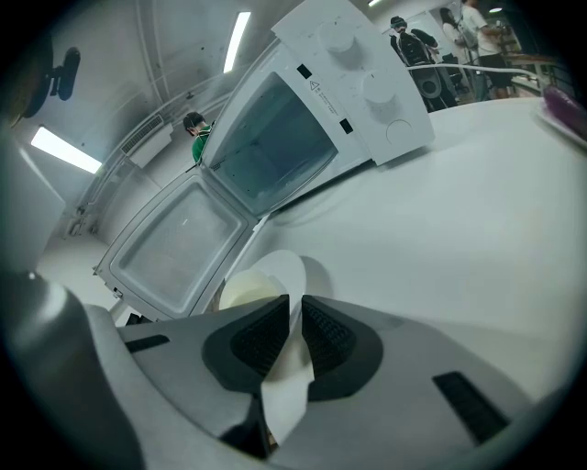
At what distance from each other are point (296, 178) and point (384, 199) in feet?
0.624

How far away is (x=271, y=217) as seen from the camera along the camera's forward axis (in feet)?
1.351

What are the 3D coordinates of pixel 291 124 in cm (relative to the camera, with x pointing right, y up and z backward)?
(-0.9, 35.1, -39.5)

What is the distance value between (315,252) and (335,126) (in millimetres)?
194

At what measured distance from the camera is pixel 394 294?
0.089 m

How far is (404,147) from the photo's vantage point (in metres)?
0.140

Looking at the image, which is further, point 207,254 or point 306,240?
point 207,254

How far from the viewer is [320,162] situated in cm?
23.5

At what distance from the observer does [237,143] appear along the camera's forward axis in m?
0.354

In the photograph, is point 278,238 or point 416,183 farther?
point 278,238

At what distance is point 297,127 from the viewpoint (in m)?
0.397

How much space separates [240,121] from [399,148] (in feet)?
0.933

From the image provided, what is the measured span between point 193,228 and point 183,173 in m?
0.139

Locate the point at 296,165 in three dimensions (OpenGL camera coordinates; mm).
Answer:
(11, 247, -504)

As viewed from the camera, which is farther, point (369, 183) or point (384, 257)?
point (369, 183)

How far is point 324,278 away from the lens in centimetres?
14.7

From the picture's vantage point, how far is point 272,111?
1.131ft

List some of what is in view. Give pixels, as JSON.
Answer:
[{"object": "food", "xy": [241, 292]}, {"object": "plate", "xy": [282, 267]}]
